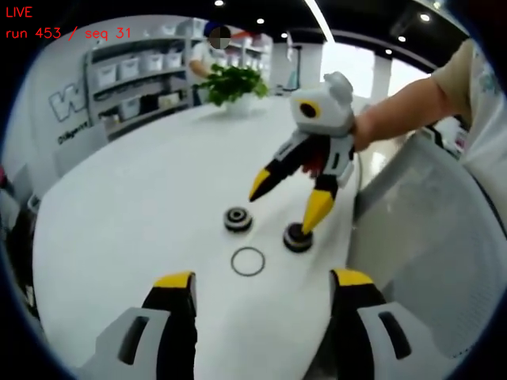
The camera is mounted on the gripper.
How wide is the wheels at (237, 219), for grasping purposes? 41 mm
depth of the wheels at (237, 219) 241 mm
